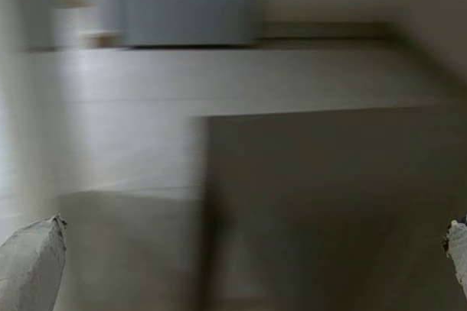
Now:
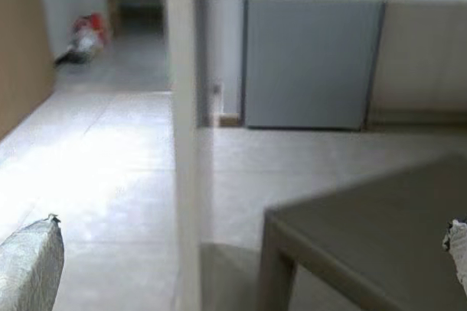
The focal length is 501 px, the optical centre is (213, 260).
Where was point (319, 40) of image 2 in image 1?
out of view
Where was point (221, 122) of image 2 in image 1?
[98, 41]
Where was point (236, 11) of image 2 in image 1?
out of view
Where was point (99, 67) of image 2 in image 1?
out of view
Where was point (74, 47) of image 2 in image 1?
out of view
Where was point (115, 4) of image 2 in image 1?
out of view
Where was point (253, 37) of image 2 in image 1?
out of view
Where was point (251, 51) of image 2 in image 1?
out of view
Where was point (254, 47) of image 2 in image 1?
out of view
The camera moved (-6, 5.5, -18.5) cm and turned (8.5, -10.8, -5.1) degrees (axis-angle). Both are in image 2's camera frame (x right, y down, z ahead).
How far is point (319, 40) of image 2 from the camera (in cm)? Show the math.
Match in image 1: out of view, so can't triangulate
Estimated depth ≈ 227.5 cm
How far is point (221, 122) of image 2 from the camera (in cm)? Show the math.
Match in image 1: (98, 41)
Lens distortion: small
Without the rotation = (98, 41) rotated by (-8.5, 10.8, 5.1) degrees = (213, 124)
Shift in x = 213 - 221 = -8 px, too small to triangulate
Estimated depth ≈ 253.1 cm
